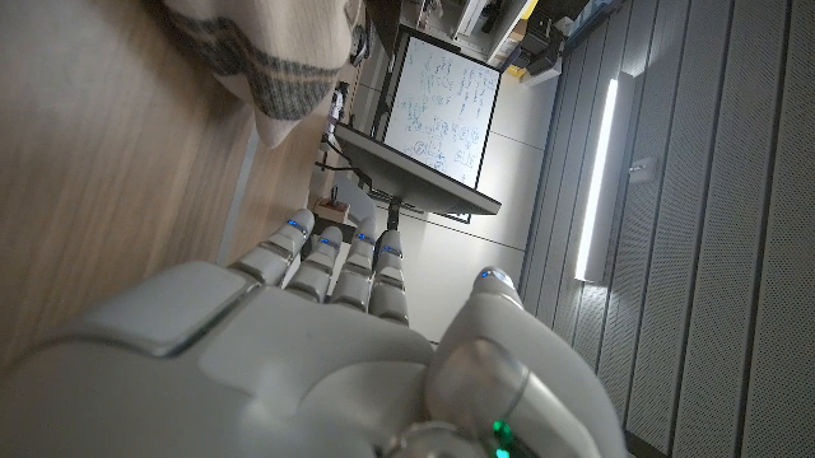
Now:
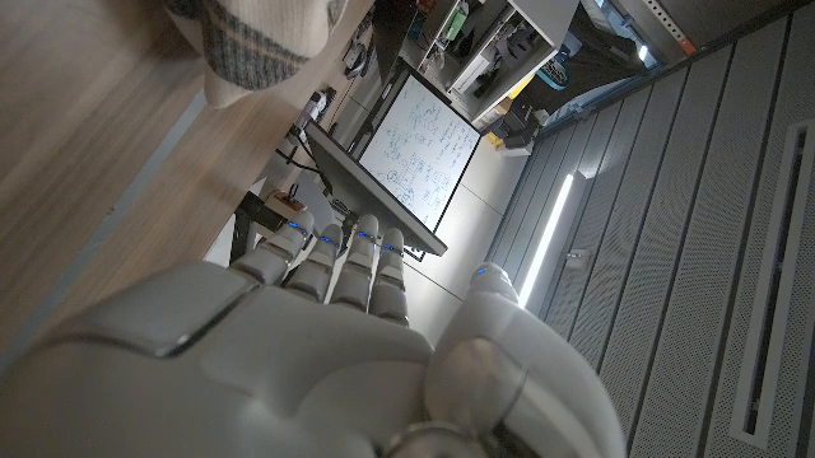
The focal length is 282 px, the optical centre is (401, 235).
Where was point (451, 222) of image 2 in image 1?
[491, 173]
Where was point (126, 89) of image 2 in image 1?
[202, 159]
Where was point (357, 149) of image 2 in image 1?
[378, 133]
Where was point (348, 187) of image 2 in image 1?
[385, 174]
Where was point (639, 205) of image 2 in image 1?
[710, 85]
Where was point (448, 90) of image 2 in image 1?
[454, 37]
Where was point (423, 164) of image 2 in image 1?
[447, 125]
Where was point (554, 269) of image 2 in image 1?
[616, 190]
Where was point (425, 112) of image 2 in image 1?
[436, 70]
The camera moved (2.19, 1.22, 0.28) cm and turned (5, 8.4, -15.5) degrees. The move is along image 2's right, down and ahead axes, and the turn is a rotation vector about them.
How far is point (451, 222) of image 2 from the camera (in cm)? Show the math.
Same point in image 1: (491, 173)
Lens distortion: small
Without the rotation = (491, 173) rotated by (-5, -8.4, 15.5) degrees = (456, 219)
Shift in x = 456 - 451 = 5 px, too small to triangulate
Estimated depth: about 236.6 cm
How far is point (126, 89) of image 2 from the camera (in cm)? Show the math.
Same point in image 1: (202, 159)
Lens distortion: small, but non-square pixels can throw off triangulation
Estimated depth: about 17.0 cm
